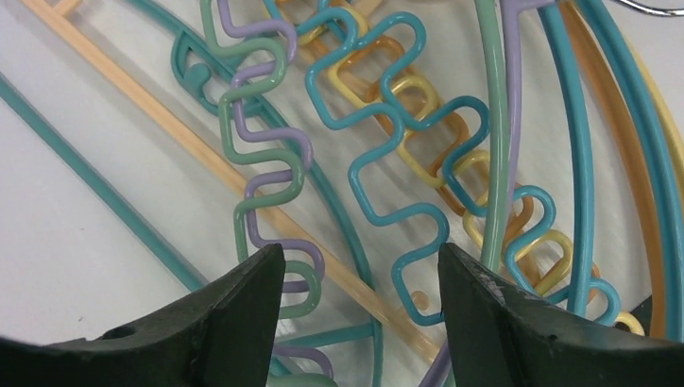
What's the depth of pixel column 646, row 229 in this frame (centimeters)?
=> 19.8 cm
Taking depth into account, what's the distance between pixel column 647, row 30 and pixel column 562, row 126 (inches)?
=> 2.9 in
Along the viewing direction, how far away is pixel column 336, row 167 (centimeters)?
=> 21.9 cm
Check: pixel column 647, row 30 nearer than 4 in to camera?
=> no
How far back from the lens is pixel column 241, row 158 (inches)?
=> 8.0 in
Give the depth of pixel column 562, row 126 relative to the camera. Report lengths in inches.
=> 8.4 in
